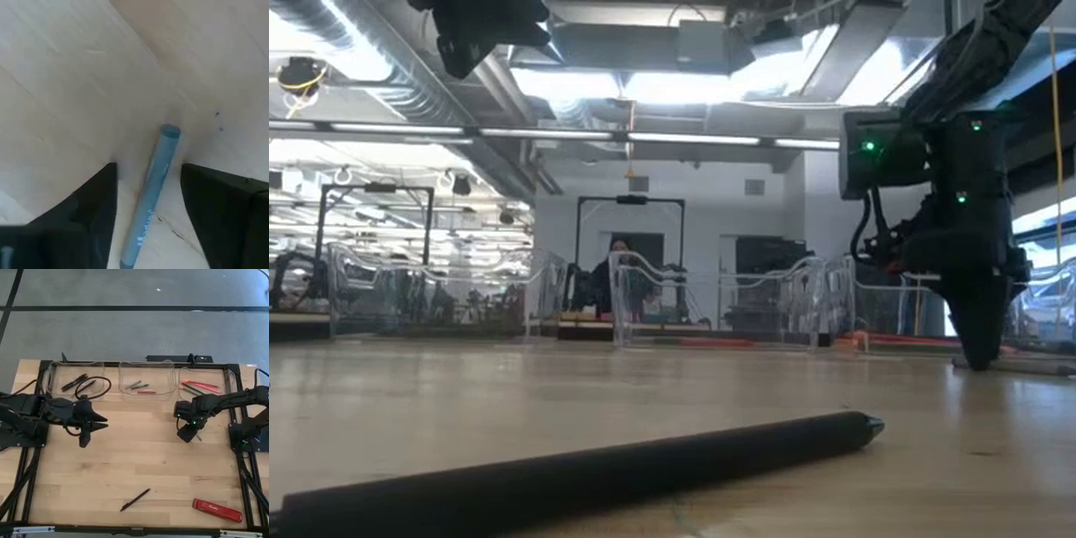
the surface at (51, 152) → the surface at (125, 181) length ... 4 cm.
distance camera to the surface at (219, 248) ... 8 cm.
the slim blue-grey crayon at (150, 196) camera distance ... 12 cm.
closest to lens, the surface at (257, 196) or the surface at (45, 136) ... The surface at (257, 196).
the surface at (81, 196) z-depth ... 7 cm.
